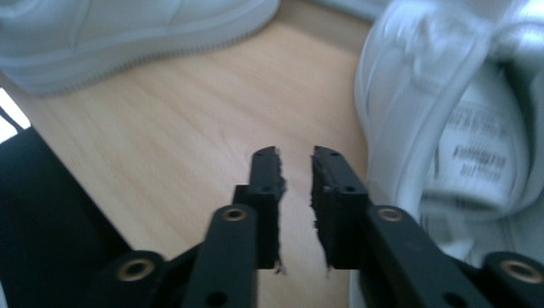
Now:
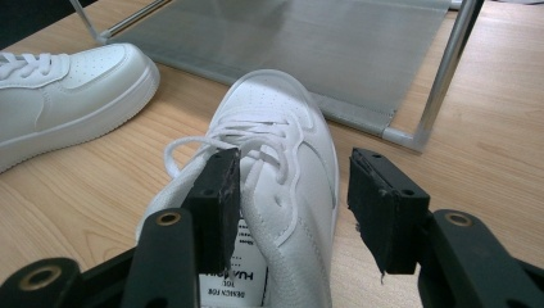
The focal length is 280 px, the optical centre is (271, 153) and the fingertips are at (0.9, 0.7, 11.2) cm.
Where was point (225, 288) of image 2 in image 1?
[478, 171]
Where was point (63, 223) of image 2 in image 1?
[196, 121]
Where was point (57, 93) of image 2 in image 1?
out of view
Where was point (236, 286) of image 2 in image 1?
[490, 170]
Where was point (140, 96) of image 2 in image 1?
[265, 10]
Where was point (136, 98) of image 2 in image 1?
[262, 10]
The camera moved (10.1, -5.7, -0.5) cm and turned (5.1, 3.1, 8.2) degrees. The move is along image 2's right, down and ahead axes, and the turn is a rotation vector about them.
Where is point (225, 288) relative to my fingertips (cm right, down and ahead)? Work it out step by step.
Same point in image 1: (478, 171)
Lens distortion: small
Without the rotation = (478, 171) rotated by (-5.1, -3.1, -8.2) degrees = (459, 167)
Parallax in x = 459 - 225 = 234 px
Pixels from centre = 459 - 271 = 188 px
Depth = (focal length * move right - pixels from centre * move ahead) / parallax = (280 * 10.1 - 188 * (-0.5)) / 234 = (2828 - (-94)) / 234 = 2922 / 234 = 12.5 cm
Right of the camera = (x - centre x) * depth / focal length = (225 - 271) * 12.5 / 280 = -2.1 cm
Down from the camera = (y - centre y) * depth / focal length = (288 - 153) * 12.5 / 280 = 6.0 cm
Offset = (right, down, depth) - fingertips = (-2.1, 6.0, 12.5) - (0.9, 0.7, 11.2) = (-3.0, 5.3, 1.3) cm
Would the fingertips close on that exact spot? no
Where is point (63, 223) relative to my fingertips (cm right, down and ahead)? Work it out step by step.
Same point in image 1: (196, 121)
Lens distortion: small
Without the rotation = (196, 121) rotated by (-5.1, -3.1, -8.2) degrees = (178, 158)
Parallax in x = 178 - 63 = 115 px
Pixels from centre = 178 - 271 = -93 px
Depth = (focal length * move right - pixels from centre * move ahead) / parallax = (280 * 10.1 - (-93) * (-0.5)) / 115 = (2828 - 46.5) / 115 = 2781.5 / 115 = 24.2 cm
Right of the camera: about -18.2 cm
Down from the camera: about 6.2 cm
Offset = (right, down, depth) - fingertips = (-18.2, 6.2, 24.2) - (0.9, 0.7, 11.2) = (-19.1, 5.5, 13.0) cm
Would the fingertips close on that exact spot? no
